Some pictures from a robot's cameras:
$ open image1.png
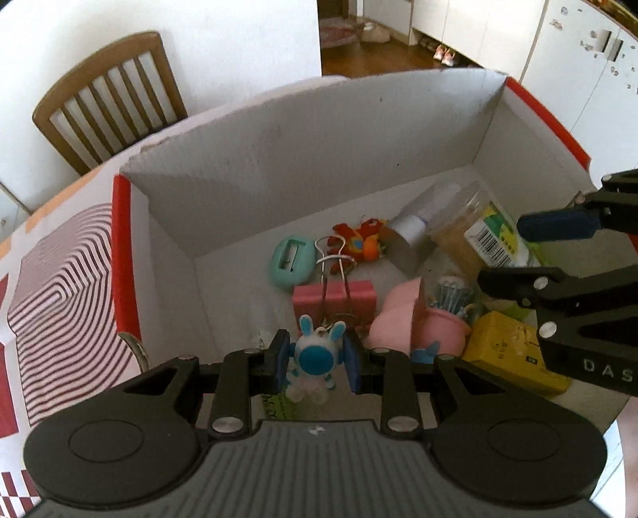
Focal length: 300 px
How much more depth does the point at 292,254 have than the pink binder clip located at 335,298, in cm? 3.1cm
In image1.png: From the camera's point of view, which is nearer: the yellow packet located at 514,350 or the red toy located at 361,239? The yellow packet
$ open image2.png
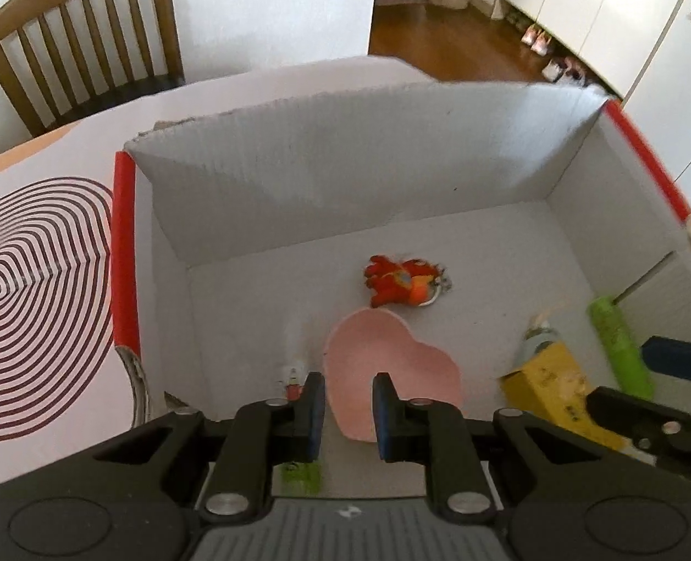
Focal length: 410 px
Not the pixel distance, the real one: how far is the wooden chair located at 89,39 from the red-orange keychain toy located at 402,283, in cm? 97.1cm
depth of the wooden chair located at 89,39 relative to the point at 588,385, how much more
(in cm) 52.2cm
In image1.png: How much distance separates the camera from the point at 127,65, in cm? 60.8cm
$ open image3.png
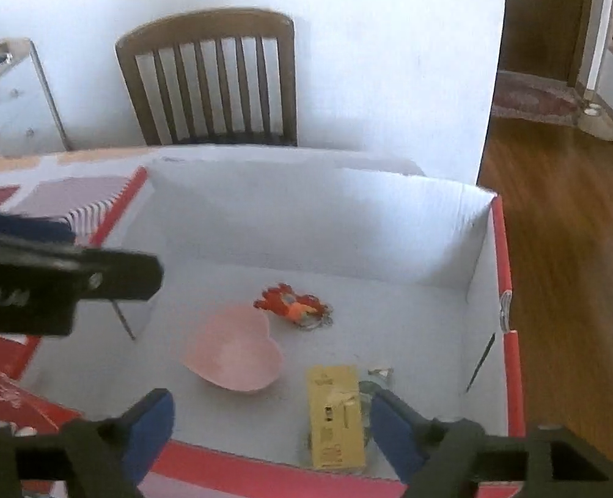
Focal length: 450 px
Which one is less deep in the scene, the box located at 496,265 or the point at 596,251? The box located at 496,265
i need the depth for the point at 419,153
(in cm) 129.7cm
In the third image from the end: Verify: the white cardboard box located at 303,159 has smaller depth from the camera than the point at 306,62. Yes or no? Yes
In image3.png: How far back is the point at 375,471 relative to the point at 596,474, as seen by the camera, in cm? 20.9cm
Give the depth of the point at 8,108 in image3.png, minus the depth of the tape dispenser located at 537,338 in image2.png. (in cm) 78.5cm
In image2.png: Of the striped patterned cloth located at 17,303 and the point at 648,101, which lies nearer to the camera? The striped patterned cloth located at 17,303
